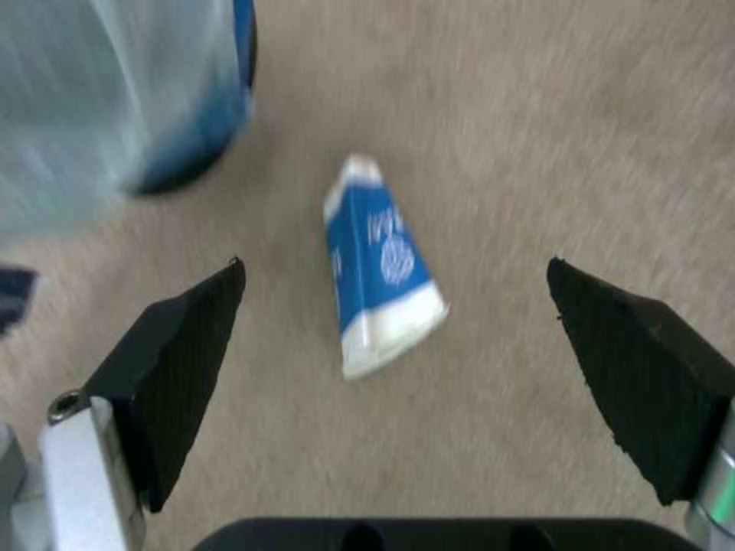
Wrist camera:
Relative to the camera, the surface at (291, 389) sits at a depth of 31.4 centimetres.
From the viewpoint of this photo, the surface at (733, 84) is 29.9 centimetres away.
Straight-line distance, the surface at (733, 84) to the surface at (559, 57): 13.3 centimetres.
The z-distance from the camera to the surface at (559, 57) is 32.8 centimetres.
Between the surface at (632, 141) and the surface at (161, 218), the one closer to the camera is the surface at (632, 141).
